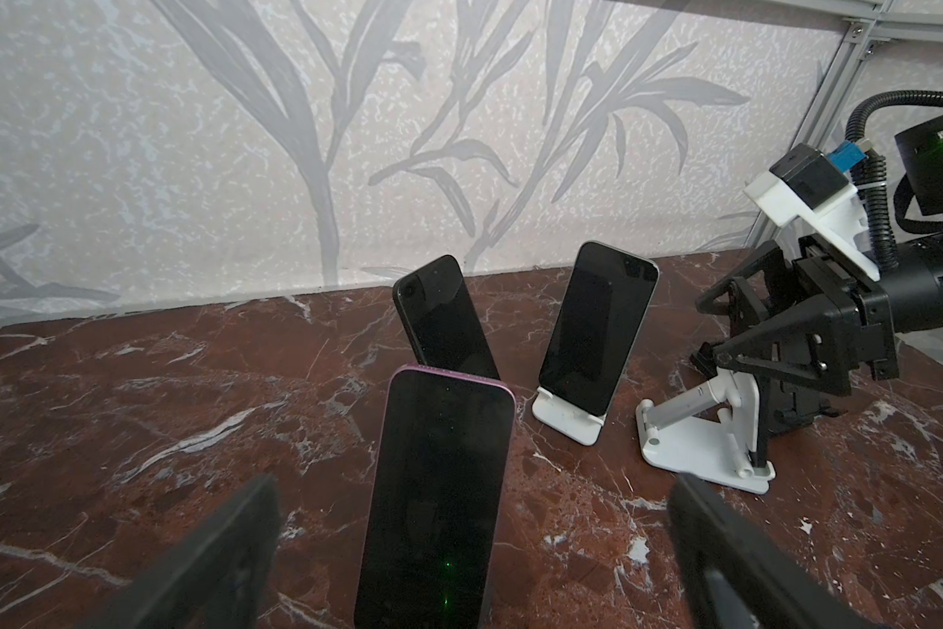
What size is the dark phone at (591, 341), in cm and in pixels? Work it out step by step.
Physical span ~ 14.4 cm
Edges: (570, 402), (623, 251)
Span in the image = sqrt((623 - 570)**2 + (402 - 251)**2) = 160 px
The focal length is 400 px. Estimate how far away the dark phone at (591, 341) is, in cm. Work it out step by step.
Distance = focal length * physical span / span in the image = 400 * 14.4 / 160 = 36.0 cm
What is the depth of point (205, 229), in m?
0.484
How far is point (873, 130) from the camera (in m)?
0.649
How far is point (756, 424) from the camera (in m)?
0.326
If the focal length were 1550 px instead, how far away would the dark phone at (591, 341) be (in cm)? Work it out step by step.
Distance = focal length * physical span / span in the image = 1550 * 14.4 / 160 = 139.5 cm
